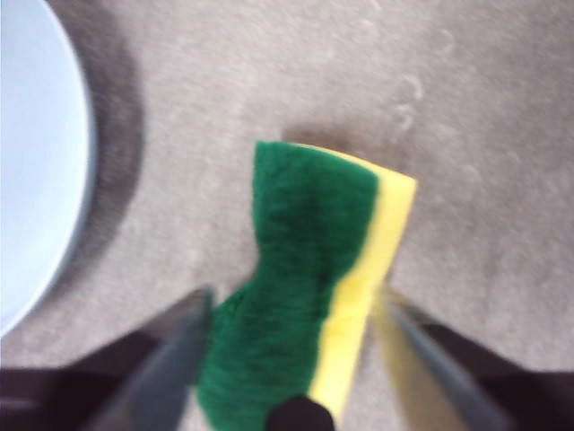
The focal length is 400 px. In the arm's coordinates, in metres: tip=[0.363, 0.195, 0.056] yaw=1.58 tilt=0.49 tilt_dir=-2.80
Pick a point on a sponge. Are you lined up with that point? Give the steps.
Sponge: pixel (332, 210)
Where the gripper would land: (302, 287)
Offset right in the picture ≈ 0.011 m
Offset up in the picture ≈ 0.029 m
Picture right, in the arm's axes = (cos(yaw), sin(yaw)) = (cos(1.58), sin(1.58)) = (-0.009, 1.000)
Picture up, in the arm's axes = (-sin(yaw), cos(yaw)) = (-1.000, -0.009)
Move = offset right * picture right + offset up * picture up = 0.011 * (-0.009, 1.000) + 0.029 * (-1.000, -0.009) = (-0.029, 0.011) m
Target = tip + move = (0.363, 0.195) + (-0.029, 0.011) = (0.334, 0.206) m
Distance to move = sqrt((-0.029)^2 + 0.011^2) = 0.031 m
Lined up (within 0.02 m)? 0.031 >= 0.02, so no
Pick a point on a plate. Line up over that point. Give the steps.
Plate: pixel (48, 152)
Where the gripper would land: (302, 287)
Offset right in the picture ≈ -0.120 m
Offset up in the picture ≈ 0.057 m
Picture right, in the arm's axes = (cos(yaw), sin(yaw)) = (cos(1.58), sin(1.58)) = (-0.009, 1.000)
Picture up, in the arm's axes = (-sin(yaw), cos(yaw)) = (-1.000, -0.009)
Move = offset right * picture right + offset up * picture up = -0.120 * (-0.009, 1.000) + 0.057 * (-1.000, -0.009) = (-0.056, -0.121) m
Target = tip + move = (0.363, 0.195) + (-0.056, -0.121) = (0.307, 0.074) m
Distance to move = sqrt((-0.056)^2 + (-0.121)^2) = 0.133 m
Lined up to begin with (within 0.02 m)? 0.133 >= 0.02, so no
